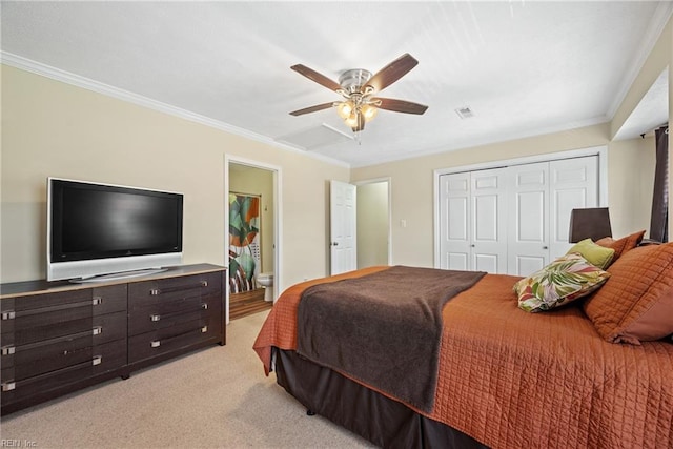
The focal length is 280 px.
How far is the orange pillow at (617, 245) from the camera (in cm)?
143.4
